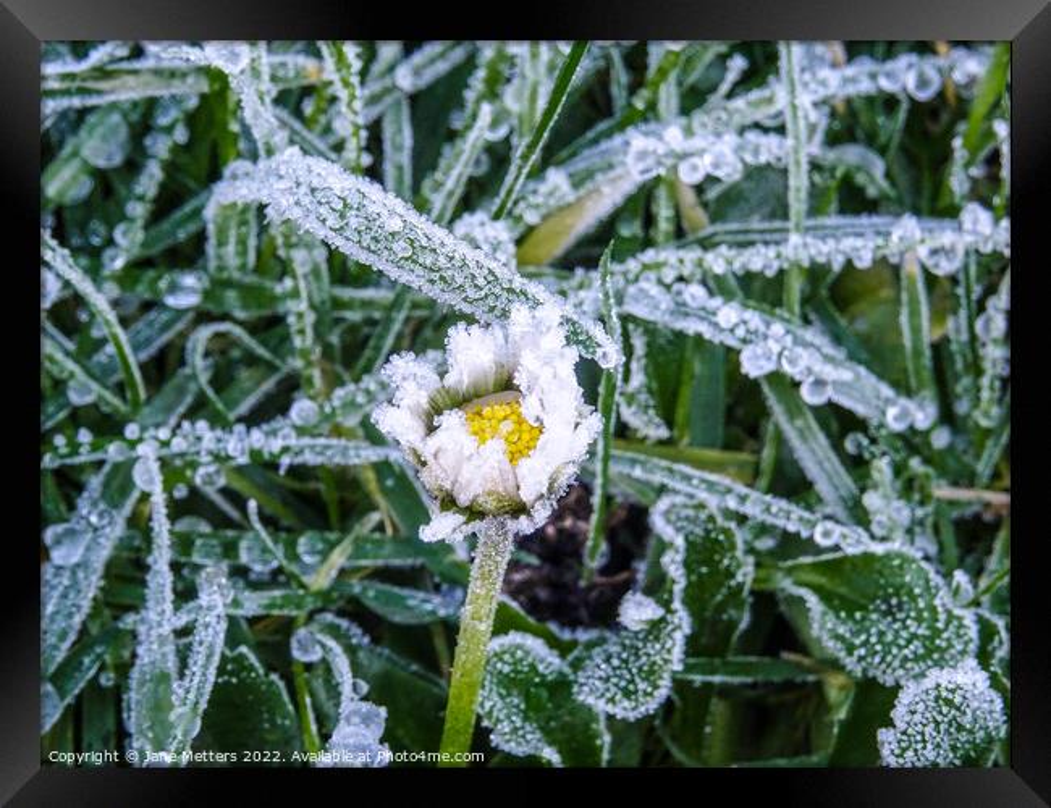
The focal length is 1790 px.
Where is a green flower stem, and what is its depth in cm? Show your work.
Position in the image: (474, 639)
Endpoints: (448, 765), (497, 522)
Apparent size = sqrt((497 - 448)^2 + (765 - 522)^2) = 248 px
Actual size: about 2.0 cm
Depth = focal length * actual size / apparent size = 1790 * 2.0 / 248 = 14.4 cm
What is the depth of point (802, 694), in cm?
16.5
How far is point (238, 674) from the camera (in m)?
0.158
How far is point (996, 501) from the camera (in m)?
0.167
